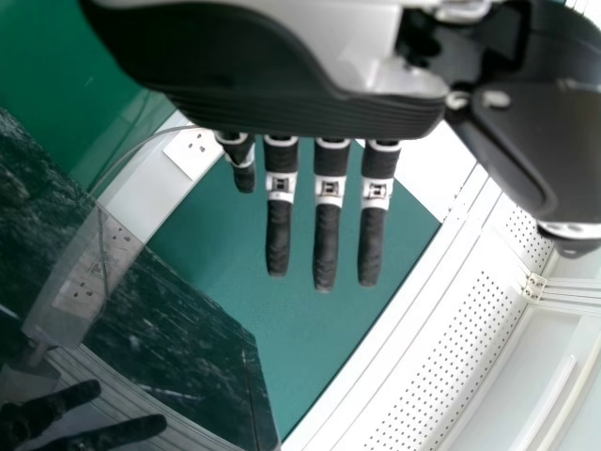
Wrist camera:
the spot at (462, 201) depth: 61.8 centimeters
the spot at (310, 430) depth from viewpoint: 51.5 centimeters
excess range of the spot at (315, 325) relative to the spot at (92, 403): 45.8 centimeters
the spot at (400, 195) camera range: 60.1 centimeters
distance from camera to the spot at (455, 353): 56.1 centimeters
depth of the spot at (141, 201): 49.9 centimeters
